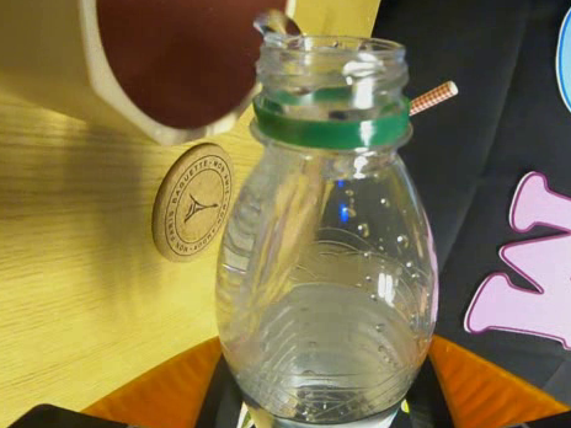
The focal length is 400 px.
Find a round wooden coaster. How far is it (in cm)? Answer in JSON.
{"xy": [196, 230], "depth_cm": 26.8}
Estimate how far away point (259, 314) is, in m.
0.093
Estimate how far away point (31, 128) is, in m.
0.136
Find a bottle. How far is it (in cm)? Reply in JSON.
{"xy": [326, 282], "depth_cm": 8.9}
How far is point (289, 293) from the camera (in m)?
0.090
